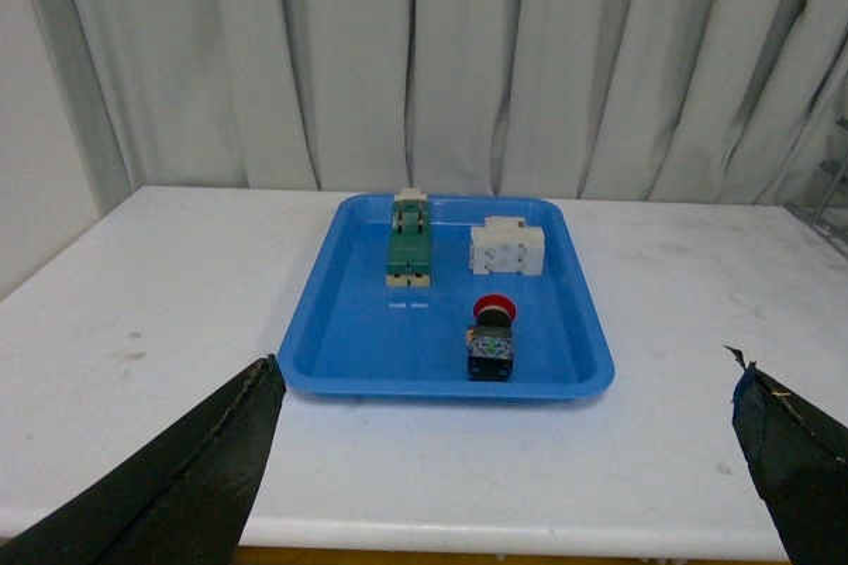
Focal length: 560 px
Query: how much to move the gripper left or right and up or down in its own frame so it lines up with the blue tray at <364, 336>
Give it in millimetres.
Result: left by 86 millimeters / down by 257 millimeters
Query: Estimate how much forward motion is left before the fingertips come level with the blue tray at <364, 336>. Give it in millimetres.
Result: 323 millimeters
